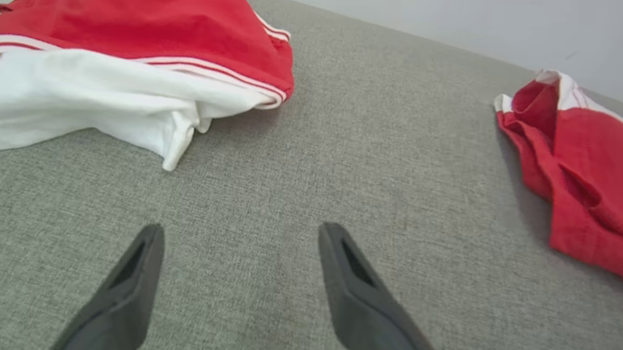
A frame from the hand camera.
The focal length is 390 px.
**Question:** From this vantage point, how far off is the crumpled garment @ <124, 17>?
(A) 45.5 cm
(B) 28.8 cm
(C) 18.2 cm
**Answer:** (C)

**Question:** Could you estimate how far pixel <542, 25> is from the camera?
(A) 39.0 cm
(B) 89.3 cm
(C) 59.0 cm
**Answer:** (C)

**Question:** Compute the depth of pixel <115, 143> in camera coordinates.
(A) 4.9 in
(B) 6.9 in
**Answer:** (B)

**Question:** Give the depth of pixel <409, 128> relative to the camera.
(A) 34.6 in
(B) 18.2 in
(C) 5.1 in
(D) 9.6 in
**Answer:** (D)

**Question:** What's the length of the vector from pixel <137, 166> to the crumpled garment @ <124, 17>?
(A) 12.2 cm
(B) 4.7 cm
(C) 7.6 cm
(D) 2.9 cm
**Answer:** (C)

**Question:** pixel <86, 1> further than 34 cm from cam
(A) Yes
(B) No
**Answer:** (B)

